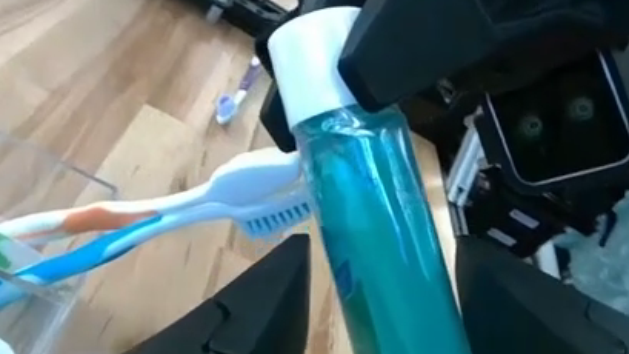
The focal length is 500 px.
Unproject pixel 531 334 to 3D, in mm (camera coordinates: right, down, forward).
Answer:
(31, 22, 69)

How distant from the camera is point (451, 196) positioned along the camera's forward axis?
55.1cm

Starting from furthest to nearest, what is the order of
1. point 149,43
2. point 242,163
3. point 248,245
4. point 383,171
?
point 149,43 > point 248,245 > point 242,163 > point 383,171

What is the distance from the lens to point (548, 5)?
0.117 m

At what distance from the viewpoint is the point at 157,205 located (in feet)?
0.566

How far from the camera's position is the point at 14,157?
0.294m

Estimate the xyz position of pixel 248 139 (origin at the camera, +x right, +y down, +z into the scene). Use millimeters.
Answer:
(-56, -32, 427)

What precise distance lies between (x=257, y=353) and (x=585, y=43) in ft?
0.367

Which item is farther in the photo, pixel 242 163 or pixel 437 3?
pixel 242 163

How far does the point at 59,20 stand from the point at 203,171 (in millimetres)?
171

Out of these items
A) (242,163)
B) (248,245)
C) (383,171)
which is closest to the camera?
(383,171)

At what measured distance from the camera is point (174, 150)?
1.212 feet

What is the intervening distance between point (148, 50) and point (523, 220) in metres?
0.521

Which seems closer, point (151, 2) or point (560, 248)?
point (151, 2)

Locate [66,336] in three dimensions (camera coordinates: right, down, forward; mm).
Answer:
(-120, 77, 244)

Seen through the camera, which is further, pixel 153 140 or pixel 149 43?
pixel 149 43

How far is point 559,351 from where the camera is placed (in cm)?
6.2

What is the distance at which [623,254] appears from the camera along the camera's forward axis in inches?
80.45

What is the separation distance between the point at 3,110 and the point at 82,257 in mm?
185

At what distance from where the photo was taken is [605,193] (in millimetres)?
648

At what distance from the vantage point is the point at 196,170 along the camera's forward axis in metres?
0.368

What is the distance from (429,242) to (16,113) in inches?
12.05

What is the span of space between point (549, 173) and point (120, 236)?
0.151 metres
